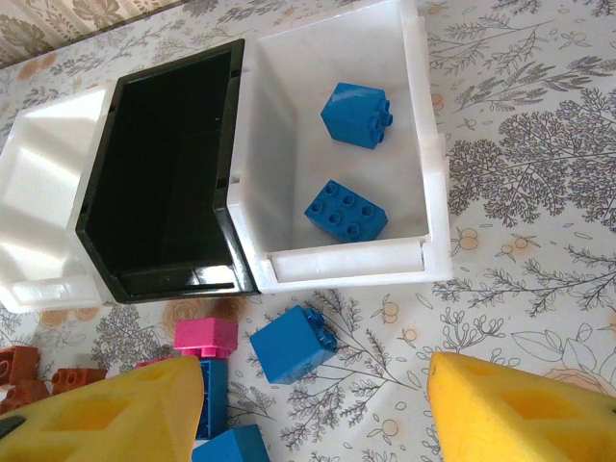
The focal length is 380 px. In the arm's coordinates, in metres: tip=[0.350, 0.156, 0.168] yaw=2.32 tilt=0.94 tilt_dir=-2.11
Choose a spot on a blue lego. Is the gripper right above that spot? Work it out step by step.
Blue lego: at (294, 344)
Spot straight below the gripper: (405, 395)
Gap right in the image ≈ -0.058 m
Gap up in the image ≈ 0.029 m
Image right, in the arm's axes = (cos(yaw), sin(yaw)) = (cos(2.32), sin(2.32)) = (-0.681, 0.732)
Image up, in the arm's axes = (-sin(yaw), cos(yaw)) = (-0.732, -0.681)
Move = gap right * image right + gap up * image up = -0.058 * (-0.681, 0.732) + 0.029 * (-0.732, -0.681) = (0.018, -0.062) m
Goal = tip + move = (0.350, 0.156) + (0.018, -0.062) = (0.368, 0.094) m
Distance to move = sqrt(0.018^2 + (-0.062)^2) = 0.065 m
Lined up (within 0.02 m)? 0.065 >= 0.02, so no
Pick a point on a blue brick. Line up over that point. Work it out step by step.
Blue brick: at (341, 212)
Spot straight below the gripper: (405, 395)
Gap right in the image ≈ -0.026 m
Gap up in the image ≈ 0.116 m
Image right, in the arm's axes = (cos(yaw), sin(yaw)) = (cos(2.32), sin(2.32)) = (-0.681, 0.732)
Image up, in the arm's axes = (-sin(yaw), cos(yaw)) = (-0.732, -0.681)
Move = gap right * image right + gap up * image up = -0.026 * (-0.681, 0.732) + 0.116 * (-0.732, -0.681) = (-0.067, -0.098) m
Goal = tip + move = (0.350, 0.156) + (-0.067, -0.098) = (0.283, 0.058) m
Distance to move = sqrt((-0.067)^2 + (-0.098)^2) = 0.119 m
Already lined up (within 0.02 m)? 0.119 >= 0.02, so no
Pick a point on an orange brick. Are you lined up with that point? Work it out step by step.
Orange brick: at (67, 379)
Spot straight below the gripper: (405, 395)
Gap right in the image ≈ -0.247 m
Gap up in the image ≈ 0.017 m
Image right, in the arm's axes = (cos(yaw), sin(yaw)) = (cos(2.32), sin(2.32)) = (-0.681, 0.732)
Image up, in the arm's axes = (-sin(yaw), cos(yaw)) = (-0.732, -0.681)
Move = gap right * image right + gap up * image up = -0.247 * (-0.681, 0.732) + 0.017 * (-0.732, -0.681) = (0.156, -0.192) m
Goal = tip + move = (0.350, 0.156) + (0.156, -0.192) = (0.506, -0.036) m
Distance to move = sqrt(0.156^2 + (-0.192)^2) = 0.247 m
Lined up (within 0.02 m)? 0.247 >= 0.02, so no
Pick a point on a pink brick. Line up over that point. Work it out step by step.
Pink brick: at (210, 337)
Spot straight below the gripper: (405, 395)
Gap right in the image ≈ -0.117 m
Gap up in the image ≈ 0.038 m
Image right, in the arm's axes = (cos(yaw), sin(yaw)) = (cos(2.32), sin(2.32)) = (-0.681, 0.732)
Image up, in the arm's axes = (-sin(yaw), cos(yaw)) = (-0.732, -0.681)
Move = gap right * image right + gap up * image up = -0.117 * (-0.681, 0.732) + 0.038 * (-0.732, -0.681) = (0.052, -0.112) m
Goal = tip + move = (0.350, 0.156) + (0.052, -0.112) = (0.402, 0.044) m
Distance to move = sqrt(0.052^2 + (-0.112)^2) = 0.123 m
Already lined up (within 0.02 m)? 0.123 >= 0.02, so no
